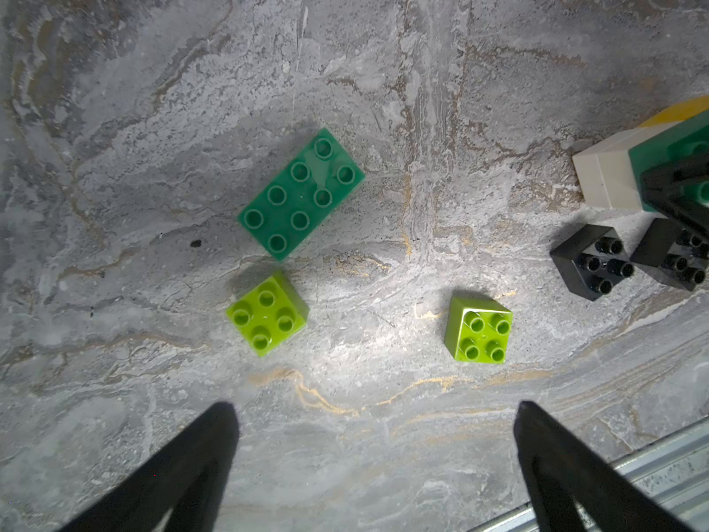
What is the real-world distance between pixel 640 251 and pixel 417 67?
0.184 m

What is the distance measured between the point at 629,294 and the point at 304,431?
0.238m

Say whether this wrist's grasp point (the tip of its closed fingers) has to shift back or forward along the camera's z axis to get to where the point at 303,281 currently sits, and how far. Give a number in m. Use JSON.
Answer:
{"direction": "forward", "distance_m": 0.087}

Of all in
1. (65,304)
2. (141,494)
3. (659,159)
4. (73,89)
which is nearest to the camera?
(141,494)

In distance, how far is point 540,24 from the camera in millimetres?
157

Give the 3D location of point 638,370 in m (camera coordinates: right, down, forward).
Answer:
(0.208, 0.071, 0.206)

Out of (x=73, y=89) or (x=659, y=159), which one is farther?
(x=73, y=89)

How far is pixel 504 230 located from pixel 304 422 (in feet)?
0.569

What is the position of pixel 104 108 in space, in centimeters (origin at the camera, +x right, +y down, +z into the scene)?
(-12.8, -7.6, 16.1)

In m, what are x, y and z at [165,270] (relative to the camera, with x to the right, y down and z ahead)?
(-0.107, 0.002, 0.179)

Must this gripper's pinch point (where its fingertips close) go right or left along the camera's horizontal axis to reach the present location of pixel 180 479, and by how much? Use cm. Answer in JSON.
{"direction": "left", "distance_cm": 4.9}

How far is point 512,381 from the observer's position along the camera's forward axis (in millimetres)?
203

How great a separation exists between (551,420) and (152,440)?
8.78 inches

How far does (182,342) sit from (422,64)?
20.5 centimetres

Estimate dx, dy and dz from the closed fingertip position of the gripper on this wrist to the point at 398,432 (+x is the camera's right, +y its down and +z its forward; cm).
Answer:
(2.3, 5.9, 10.9)

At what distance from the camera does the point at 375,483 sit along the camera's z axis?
213 millimetres

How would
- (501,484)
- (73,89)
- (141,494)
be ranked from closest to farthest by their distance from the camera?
1. (141,494)
2. (73,89)
3. (501,484)

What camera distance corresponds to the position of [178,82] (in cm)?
15.9

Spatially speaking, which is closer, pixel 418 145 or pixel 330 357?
pixel 418 145

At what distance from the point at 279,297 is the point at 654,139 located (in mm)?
200

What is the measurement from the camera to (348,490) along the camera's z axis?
0.213 metres

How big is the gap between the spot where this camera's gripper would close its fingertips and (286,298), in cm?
8.7

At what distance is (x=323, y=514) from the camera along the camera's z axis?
0.708ft

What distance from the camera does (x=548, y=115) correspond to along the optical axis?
0.551ft

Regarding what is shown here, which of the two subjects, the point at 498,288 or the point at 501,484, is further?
the point at 501,484

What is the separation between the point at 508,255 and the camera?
0.185 metres

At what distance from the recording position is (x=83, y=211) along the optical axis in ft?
0.560
